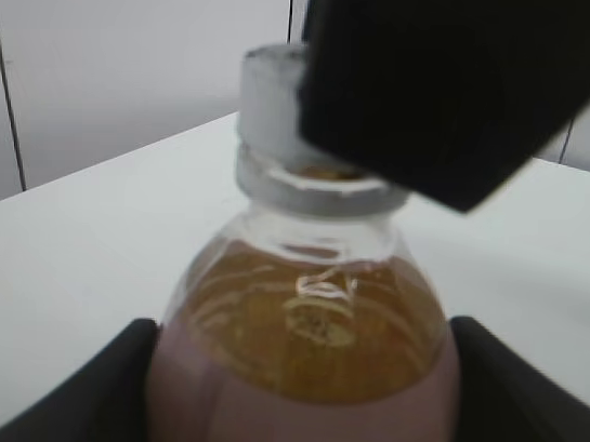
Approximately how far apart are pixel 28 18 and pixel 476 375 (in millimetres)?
520

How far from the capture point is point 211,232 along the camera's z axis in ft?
1.438

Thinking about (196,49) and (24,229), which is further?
(196,49)

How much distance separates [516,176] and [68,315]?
0.462m

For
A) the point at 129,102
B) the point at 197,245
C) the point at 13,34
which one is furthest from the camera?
the point at 129,102

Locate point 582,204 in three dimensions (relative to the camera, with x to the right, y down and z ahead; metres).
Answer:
(0.283, -0.016, 0.531)

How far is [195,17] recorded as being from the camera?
0.627 m

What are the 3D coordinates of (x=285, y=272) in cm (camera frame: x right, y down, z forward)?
(-0.2, 0.9, 9.5)

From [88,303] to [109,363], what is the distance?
0.276 m

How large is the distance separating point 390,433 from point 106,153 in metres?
0.582

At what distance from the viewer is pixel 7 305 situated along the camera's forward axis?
345 millimetres

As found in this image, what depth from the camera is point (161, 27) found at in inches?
23.48

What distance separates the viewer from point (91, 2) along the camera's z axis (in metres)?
0.524

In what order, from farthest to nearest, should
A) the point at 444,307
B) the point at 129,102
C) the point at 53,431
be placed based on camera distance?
the point at 129,102 > the point at 444,307 > the point at 53,431

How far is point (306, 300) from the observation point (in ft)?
0.298

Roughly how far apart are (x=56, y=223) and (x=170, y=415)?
385mm

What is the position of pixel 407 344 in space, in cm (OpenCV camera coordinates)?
(1.9, 2.1, 9.3)

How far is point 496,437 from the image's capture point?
0.308 ft

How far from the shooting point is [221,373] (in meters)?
0.087

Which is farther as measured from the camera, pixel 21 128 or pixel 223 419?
pixel 21 128

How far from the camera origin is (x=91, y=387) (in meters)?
0.090

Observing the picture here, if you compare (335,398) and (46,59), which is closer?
(335,398)

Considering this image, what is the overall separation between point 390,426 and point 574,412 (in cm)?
2.7
